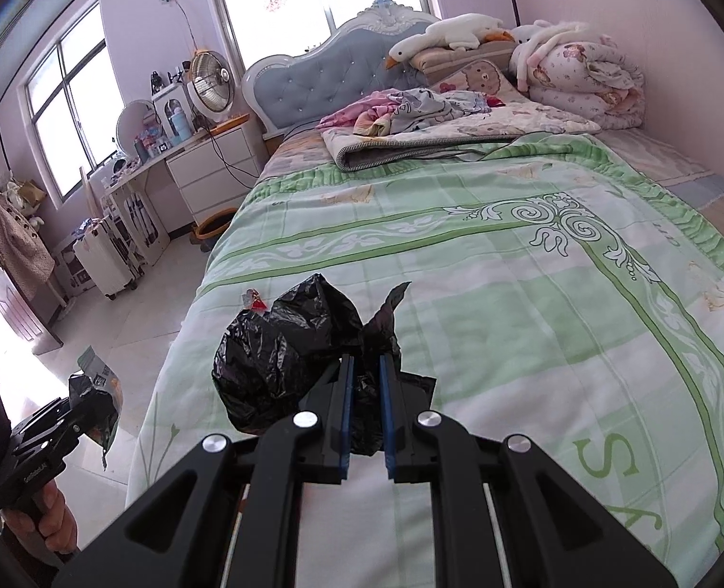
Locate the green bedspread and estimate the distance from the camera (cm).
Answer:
(484, 274), 32.1 cm

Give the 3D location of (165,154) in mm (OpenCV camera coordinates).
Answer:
(-1269, -887, 1415)

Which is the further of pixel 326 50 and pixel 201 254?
pixel 201 254

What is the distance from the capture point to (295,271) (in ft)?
1.316

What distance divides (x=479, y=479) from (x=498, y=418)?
0.176m

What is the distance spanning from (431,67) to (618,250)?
1.302 metres

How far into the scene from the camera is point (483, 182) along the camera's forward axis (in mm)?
499

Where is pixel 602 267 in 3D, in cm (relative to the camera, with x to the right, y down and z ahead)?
(30.8, -3.2, 28.1)

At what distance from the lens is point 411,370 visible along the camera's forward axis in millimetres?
254

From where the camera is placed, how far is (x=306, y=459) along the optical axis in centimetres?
6.6

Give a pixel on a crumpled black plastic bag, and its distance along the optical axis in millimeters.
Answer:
(279,355), 112 millimeters

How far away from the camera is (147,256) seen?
6.320 ft

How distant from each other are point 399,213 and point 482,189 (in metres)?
0.168

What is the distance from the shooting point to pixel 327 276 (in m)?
0.380

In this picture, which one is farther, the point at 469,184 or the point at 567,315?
the point at 469,184

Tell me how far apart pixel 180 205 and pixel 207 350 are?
232.5 centimetres

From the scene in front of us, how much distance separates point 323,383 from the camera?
3.98 inches

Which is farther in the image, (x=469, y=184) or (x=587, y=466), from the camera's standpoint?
(x=469, y=184)

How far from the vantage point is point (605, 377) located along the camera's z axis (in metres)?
0.188
